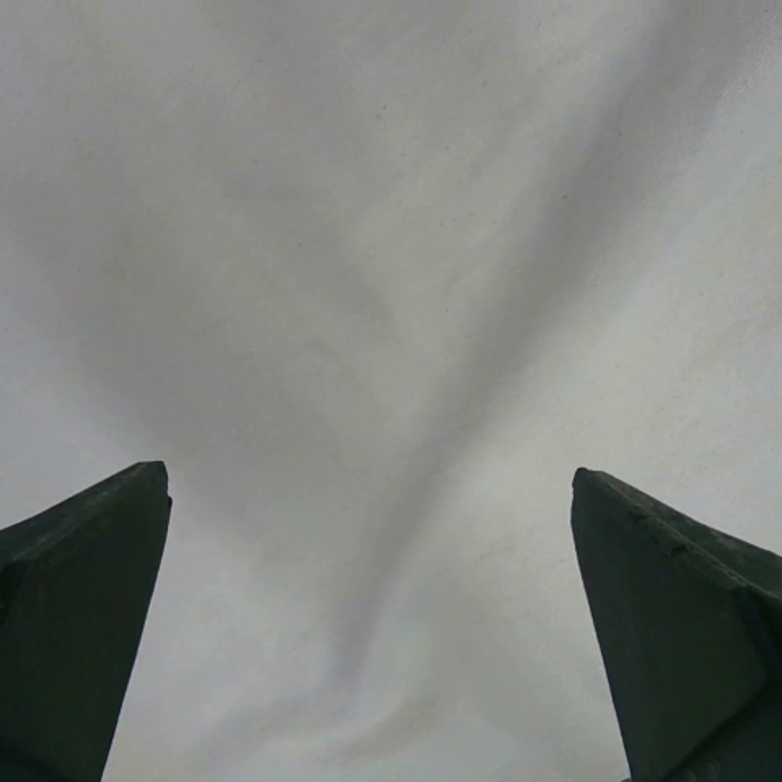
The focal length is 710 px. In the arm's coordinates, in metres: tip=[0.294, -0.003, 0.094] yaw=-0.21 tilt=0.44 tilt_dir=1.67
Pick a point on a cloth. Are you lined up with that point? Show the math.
Cloth: at (406, 253)
Going straight down, the gripper lands at: (407, 342)
Gap right in the image: about 0.000 m
Gap up in the image: about 0.029 m
Image right, in the arm's axes = (cos(yaw), sin(yaw)) = (cos(-0.21), sin(-0.21)) = (0.978, -0.208)
Image up, in the arm's axes = (-sin(yaw), cos(yaw)) = (0.208, 0.978)
Move = gap right * image right + gap up * image up = 0.000 * (0.978, -0.208) + 0.029 * (0.208, 0.978) = (0.006, 0.028) m
Goal = tip + move = (0.294, -0.003) + (0.006, 0.028) = (0.300, 0.025) m
Distance to move = sqrt(0.006^2 + 0.028^2) = 0.029 m
Lined up (within 0.02 m)? 0.029 >= 0.02, so no
